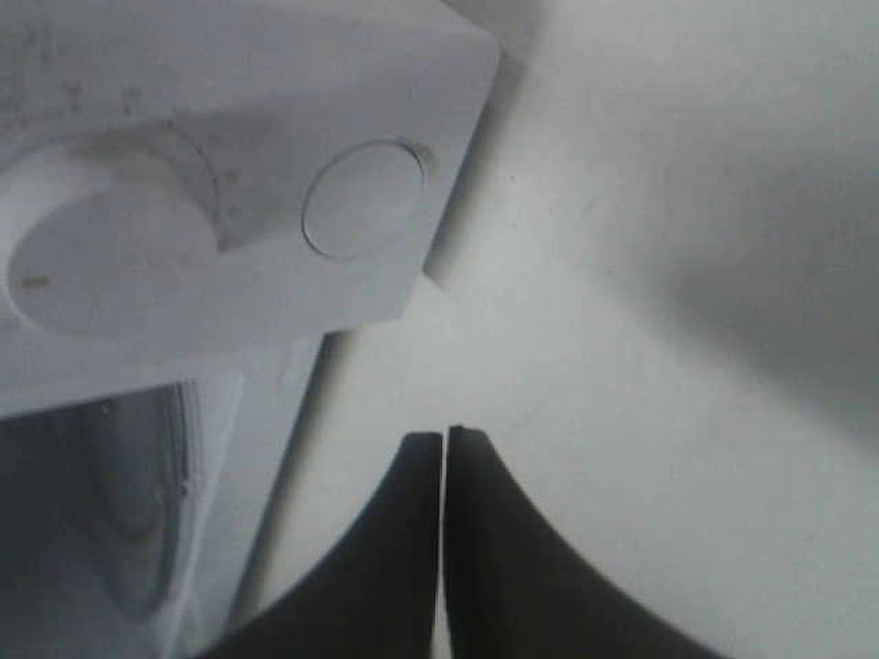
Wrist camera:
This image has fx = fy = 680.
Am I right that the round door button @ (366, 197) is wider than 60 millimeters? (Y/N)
N
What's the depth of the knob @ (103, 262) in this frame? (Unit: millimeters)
Close to 125 millimeters.
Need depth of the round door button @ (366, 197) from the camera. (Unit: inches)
Looks like 7 inches.
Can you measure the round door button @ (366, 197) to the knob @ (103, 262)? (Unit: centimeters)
The distance is about 7 centimeters.
